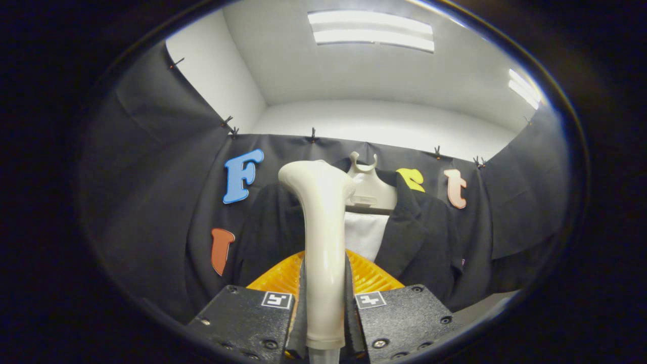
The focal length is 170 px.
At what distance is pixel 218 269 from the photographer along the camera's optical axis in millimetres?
611

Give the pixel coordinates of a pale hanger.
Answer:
(368, 190)

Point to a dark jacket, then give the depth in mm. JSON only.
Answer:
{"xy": [424, 237], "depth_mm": 229}

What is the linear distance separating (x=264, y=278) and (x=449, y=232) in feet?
1.059

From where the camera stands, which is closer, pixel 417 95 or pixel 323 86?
pixel 417 95

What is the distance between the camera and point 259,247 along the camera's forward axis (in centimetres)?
23.0

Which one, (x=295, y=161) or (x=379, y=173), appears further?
(x=295, y=161)

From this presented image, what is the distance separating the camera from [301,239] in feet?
0.741

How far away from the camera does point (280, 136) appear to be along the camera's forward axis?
40.12 inches

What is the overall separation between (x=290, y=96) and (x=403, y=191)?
2.275m

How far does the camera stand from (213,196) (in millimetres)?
775

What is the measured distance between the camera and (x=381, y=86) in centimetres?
152.3

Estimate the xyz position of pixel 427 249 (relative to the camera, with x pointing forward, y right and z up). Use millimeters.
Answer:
(223, 166, -117)

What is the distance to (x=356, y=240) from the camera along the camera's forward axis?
24.5 centimetres

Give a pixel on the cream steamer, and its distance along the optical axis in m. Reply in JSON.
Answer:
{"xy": [324, 242], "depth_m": 0.110}

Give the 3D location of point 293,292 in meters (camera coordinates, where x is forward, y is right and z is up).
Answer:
(0.073, -0.019, -0.066)

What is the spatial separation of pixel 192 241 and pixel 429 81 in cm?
266.4

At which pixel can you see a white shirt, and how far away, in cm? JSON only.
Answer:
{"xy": [365, 233], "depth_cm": 25.0}

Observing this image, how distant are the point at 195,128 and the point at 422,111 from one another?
2.087m

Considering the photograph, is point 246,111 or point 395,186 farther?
point 246,111

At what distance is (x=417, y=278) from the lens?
0.193 meters
